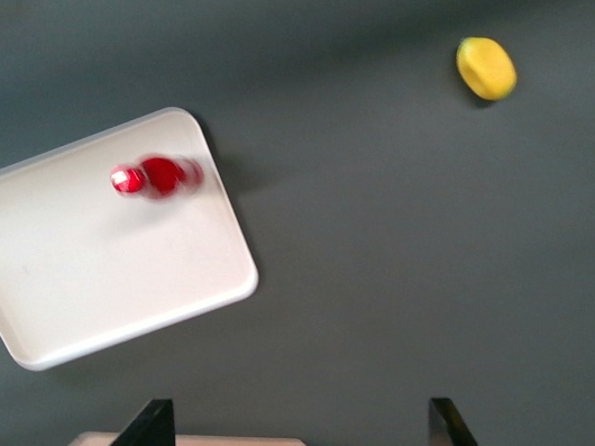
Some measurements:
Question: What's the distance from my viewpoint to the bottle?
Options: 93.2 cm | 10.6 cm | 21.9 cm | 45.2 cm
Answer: 45.2 cm

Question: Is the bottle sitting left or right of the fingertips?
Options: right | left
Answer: left

